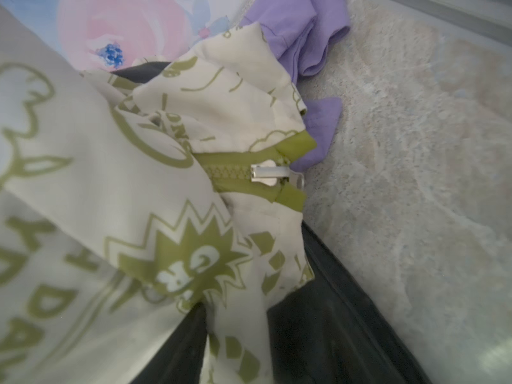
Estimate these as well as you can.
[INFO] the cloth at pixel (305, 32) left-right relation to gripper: right
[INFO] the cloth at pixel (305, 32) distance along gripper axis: 148 mm
